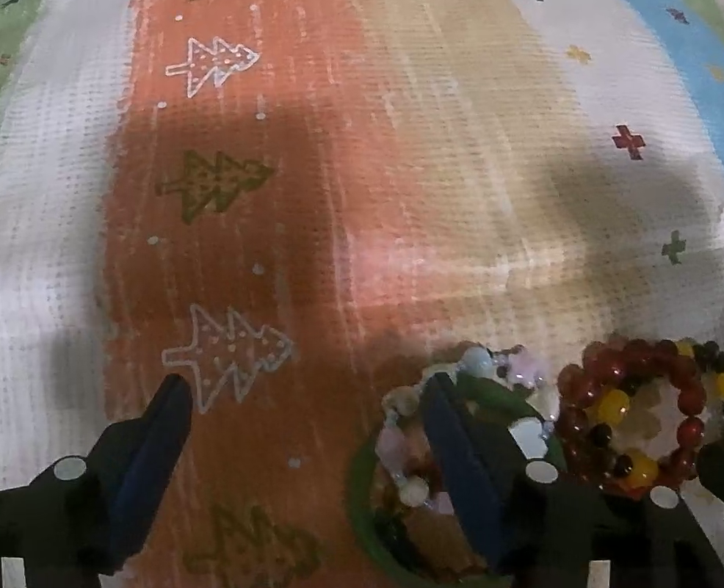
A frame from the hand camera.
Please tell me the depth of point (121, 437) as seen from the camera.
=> 7.8 cm.
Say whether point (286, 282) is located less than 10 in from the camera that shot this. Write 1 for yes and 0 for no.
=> 1
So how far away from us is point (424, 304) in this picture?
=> 15.5 cm.
